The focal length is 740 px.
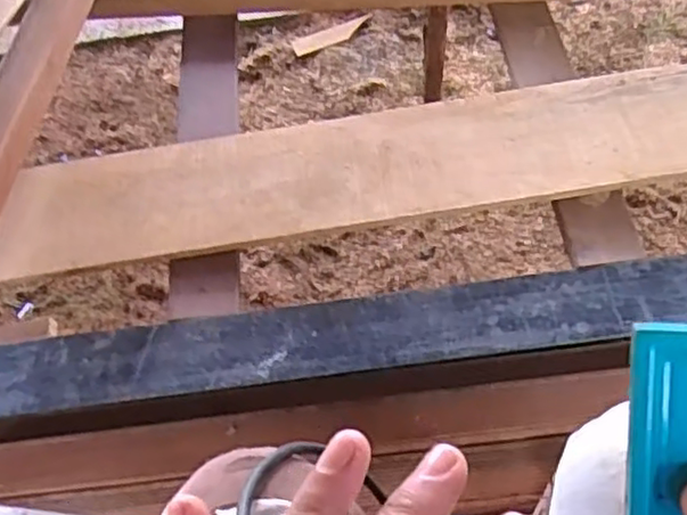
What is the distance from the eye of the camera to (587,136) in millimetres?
985

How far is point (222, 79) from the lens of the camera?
1162mm

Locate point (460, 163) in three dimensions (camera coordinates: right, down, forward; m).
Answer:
(0.158, -0.126, 0.983)

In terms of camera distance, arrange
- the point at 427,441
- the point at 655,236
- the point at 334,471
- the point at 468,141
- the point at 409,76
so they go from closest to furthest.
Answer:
the point at 334,471
the point at 427,441
the point at 468,141
the point at 655,236
the point at 409,76

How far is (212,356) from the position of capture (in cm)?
88.3

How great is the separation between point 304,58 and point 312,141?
5.433 ft

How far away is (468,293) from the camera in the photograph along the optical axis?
2.913 feet

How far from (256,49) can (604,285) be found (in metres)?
2.027

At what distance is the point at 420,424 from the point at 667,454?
68.2cm

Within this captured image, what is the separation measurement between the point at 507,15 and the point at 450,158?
0.347 meters

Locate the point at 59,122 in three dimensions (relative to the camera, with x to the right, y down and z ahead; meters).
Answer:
(-0.932, -0.444, 2.464)

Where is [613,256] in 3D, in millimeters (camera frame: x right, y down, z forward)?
(335, -1, 897)

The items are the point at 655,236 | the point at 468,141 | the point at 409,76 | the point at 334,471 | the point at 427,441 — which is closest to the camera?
the point at 334,471

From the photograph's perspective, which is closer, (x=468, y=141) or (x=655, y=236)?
(x=468, y=141)

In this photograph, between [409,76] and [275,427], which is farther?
[409,76]

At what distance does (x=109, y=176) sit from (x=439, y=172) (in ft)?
1.509

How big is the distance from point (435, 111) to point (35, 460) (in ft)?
2.266

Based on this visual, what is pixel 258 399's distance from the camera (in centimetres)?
95.3

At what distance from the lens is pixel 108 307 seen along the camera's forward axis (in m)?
2.041

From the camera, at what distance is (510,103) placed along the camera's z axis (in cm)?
104.0

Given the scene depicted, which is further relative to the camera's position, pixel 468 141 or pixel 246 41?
pixel 246 41

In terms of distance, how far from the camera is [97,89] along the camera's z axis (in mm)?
2530

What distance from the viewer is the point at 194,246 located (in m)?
0.958
